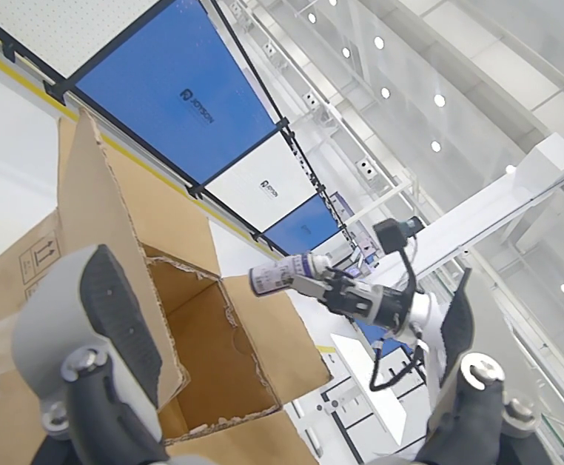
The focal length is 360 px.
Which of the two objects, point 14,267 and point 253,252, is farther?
point 253,252

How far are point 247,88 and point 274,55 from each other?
5.163 meters

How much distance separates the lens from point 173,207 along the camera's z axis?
0.551 meters

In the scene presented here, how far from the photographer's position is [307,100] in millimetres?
7123

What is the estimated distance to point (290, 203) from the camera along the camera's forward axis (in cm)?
409.4

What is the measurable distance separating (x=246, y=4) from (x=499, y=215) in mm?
6338

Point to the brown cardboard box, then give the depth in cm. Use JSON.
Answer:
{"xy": [29, 266], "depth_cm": 30.8}

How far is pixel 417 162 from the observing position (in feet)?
22.234

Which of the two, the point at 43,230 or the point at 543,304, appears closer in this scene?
the point at 43,230

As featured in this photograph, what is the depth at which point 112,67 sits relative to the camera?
219.8 cm

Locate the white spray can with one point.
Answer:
(283,273)

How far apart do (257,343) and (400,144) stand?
7.085 metres

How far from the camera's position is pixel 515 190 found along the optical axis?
15.236 feet

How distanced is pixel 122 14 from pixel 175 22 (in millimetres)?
299

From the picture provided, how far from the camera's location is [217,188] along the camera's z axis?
3.444 m

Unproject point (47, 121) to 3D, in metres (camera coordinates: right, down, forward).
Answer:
(-1.281, -0.606, 1.941)

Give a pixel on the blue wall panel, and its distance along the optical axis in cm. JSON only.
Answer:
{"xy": [177, 95], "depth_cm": 252.0}

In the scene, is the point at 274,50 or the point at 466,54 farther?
the point at 274,50

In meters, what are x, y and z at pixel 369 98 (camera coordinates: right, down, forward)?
(1.787, -2.736, 7.308)

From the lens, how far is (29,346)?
0.081 metres
